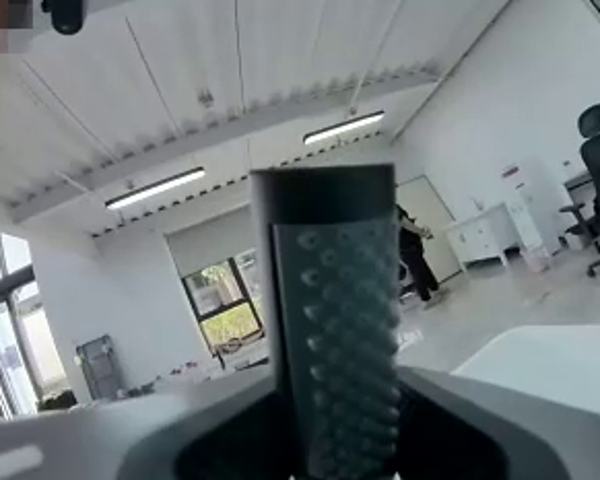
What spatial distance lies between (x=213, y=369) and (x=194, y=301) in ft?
3.38

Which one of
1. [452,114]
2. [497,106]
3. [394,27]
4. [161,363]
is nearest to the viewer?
[394,27]

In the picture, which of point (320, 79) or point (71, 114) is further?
point (320, 79)

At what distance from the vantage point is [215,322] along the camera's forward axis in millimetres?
4651

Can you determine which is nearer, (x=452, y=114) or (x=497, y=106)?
(x=497, y=106)

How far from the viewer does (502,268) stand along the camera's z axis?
340.2 cm

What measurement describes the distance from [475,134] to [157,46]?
144.65 inches

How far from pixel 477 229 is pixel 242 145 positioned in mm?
3243

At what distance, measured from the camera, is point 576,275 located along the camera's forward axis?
6.522 feet

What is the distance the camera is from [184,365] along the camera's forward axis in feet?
14.81

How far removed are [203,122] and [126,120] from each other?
2.588ft

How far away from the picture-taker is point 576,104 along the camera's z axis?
211.5cm

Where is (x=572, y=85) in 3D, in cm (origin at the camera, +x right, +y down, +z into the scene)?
(257.8, -147.9, 207.4)

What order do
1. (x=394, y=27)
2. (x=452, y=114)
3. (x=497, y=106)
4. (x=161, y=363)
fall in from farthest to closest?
1. (x=161, y=363)
2. (x=452, y=114)
3. (x=497, y=106)
4. (x=394, y=27)

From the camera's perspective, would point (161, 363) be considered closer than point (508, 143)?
No

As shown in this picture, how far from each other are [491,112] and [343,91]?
184.5 centimetres

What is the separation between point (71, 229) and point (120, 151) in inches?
78.56

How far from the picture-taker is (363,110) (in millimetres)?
3791

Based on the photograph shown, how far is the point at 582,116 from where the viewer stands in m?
1.39

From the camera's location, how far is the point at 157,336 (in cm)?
454.5

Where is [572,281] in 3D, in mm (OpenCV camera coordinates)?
(2192, 383, 1955)

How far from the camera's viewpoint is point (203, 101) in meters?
2.73

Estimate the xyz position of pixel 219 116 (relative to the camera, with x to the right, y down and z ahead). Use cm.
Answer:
(-86.0, -126.8, 308.1)
